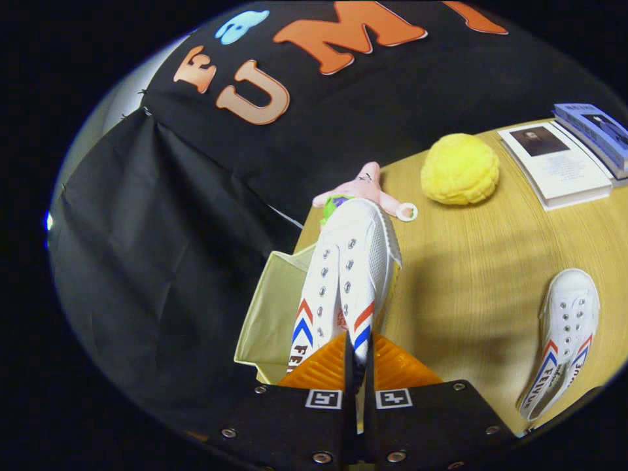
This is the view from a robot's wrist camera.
Comparing the table at pixel (492,262) and the spot at (370,105), the smaller distance from the camera belongs to the table at pixel (492,262).
The picture puts the spot at (481,327) at a depth of 197 millimetres.
Comparing the spot at (401,142) and the spot at (375,375), the smaller distance from the camera belongs to the spot at (375,375).
A string stretched from the table at pixel (492,262) to the spot at (370,105) would measure 599 millimetres.
Judging by eye, the spot at (222,145) is 840 millimetres from the camera.
